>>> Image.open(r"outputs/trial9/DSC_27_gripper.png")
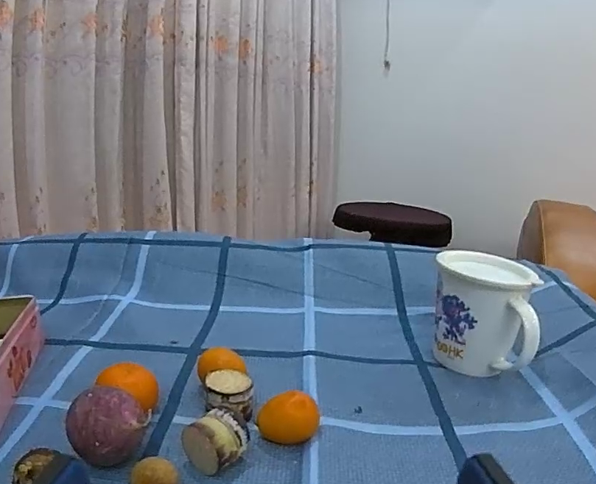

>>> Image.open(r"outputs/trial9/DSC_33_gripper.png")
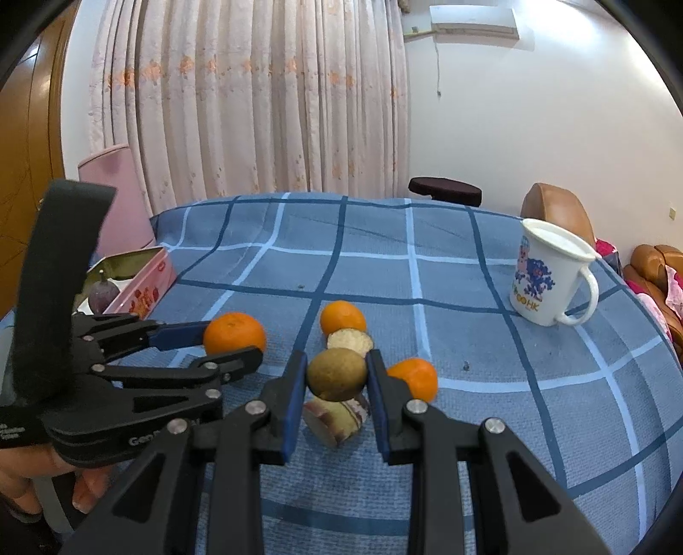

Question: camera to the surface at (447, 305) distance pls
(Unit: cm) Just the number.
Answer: 25.7

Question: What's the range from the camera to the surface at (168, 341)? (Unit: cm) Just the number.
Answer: 15.5

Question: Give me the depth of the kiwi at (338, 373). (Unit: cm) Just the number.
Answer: 10.4

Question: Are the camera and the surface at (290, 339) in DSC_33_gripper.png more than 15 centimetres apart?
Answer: yes

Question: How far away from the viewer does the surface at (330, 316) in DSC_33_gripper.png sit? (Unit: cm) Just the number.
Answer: 21.1

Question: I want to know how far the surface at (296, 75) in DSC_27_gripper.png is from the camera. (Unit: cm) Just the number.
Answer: 235.5

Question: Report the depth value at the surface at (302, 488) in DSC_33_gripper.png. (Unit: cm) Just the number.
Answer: 11.9

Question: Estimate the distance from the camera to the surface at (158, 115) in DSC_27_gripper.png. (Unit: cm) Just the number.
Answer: 153.8

